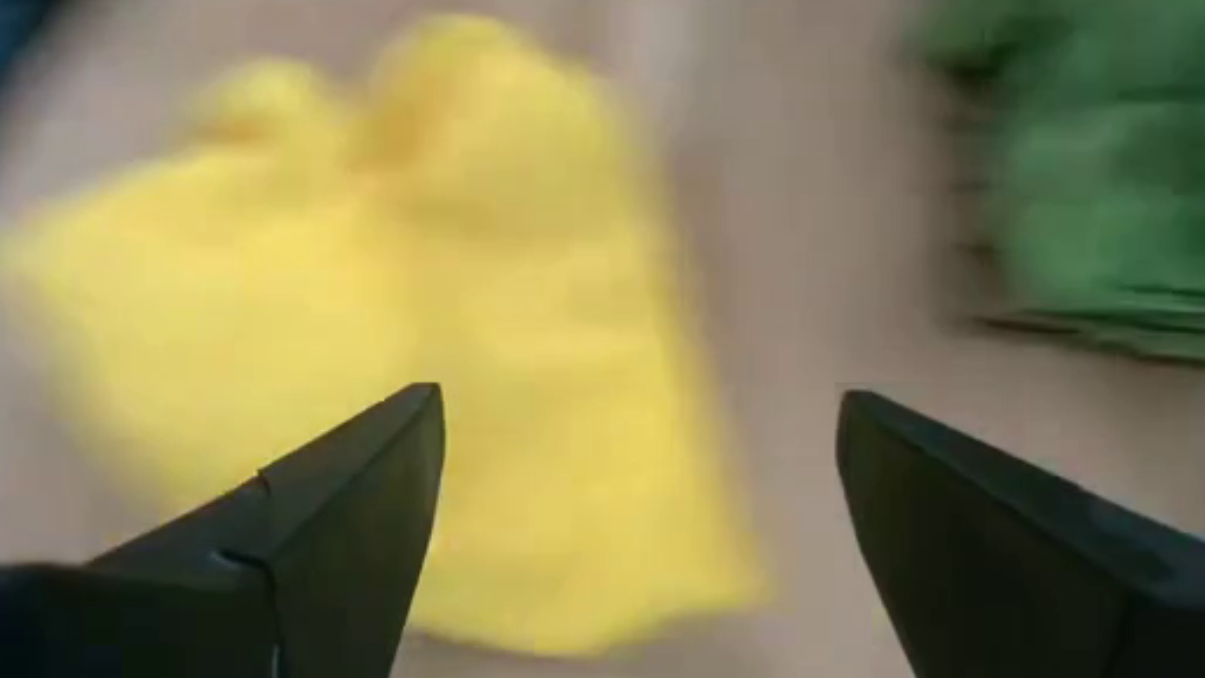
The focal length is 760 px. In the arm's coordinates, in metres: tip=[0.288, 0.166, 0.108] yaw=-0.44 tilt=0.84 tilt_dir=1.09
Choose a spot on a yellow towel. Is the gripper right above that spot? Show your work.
Yellow towel: at (409, 235)
Spot straight below the gripper: (605, 520)
Error right in the picture ≈ -0.053 m
Error up in the picture ≈ 0.071 m
Picture right, in the arm's axes = (cos(yaw), sin(yaw)) = (cos(-0.44), sin(-0.44)) = (0.905, -0.426)
Picture up, in the arm's axes = (-sin(yaw), cos(yaw)) = (0.426, 0.905)
Move = error right · picture right + error up · picture up = -0.053 · (0.905, -0.426) + 0.071 · (0.426, 0.905) = (-0.018, 0.087) m
Target = tip + move = (0.288, 0.166) + (-0.018, 0.087) = (0.270, 0.253) m
Distance to move = √((-0.018)² + 0.087²) = 0.089 m
Lined up (within 0.02 m)? 0.089 ≥ 0.02, so no
